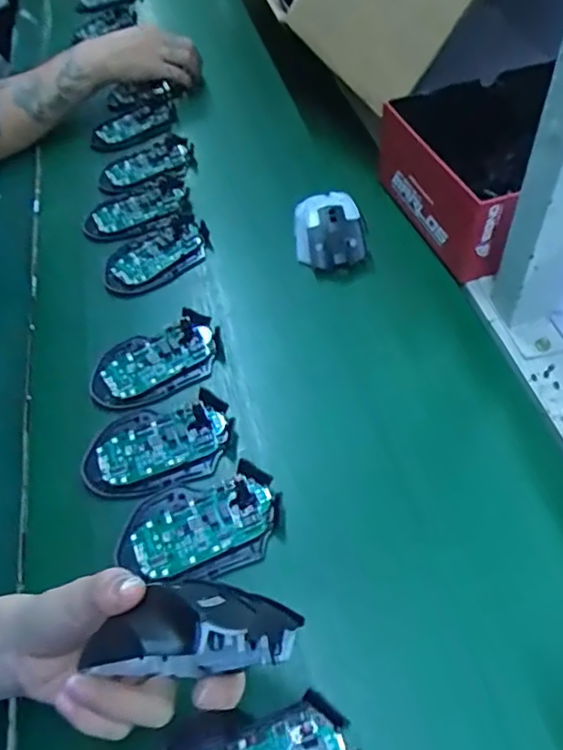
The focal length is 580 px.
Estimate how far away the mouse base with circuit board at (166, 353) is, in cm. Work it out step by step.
Endpoints: (92, 399), (220, 329)
True size ~ 12.8 cm
Size in the image = sqrt((220 - 92)**2 + (399 - 329)**2) = 146 px
Distance = focal length * true size / size in the image = 580 * 12.8 / 146 = 50.8 cm
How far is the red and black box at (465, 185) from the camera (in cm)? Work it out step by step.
Endpoints: (524, 67), (462, 284)
True size ~ 22.3 cm
Size in the image = sqrt((524 - 462)**2 + (284 - 67)**2) = 226 px
Distance = focal length * true size / size in the image = 580 * 22.3 / 226 = 57.2 cm
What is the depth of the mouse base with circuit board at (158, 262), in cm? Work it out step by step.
Endpoints: (105, 283), (210, 234)
True size ~ 12.1 cm
Size in the image = sqrt((210 - 105)**2 + (283 - 234)**2) = 116 px
Distance = focal length * true size / size in the image = 580 * 12.1 / 116 = 60.5 cm
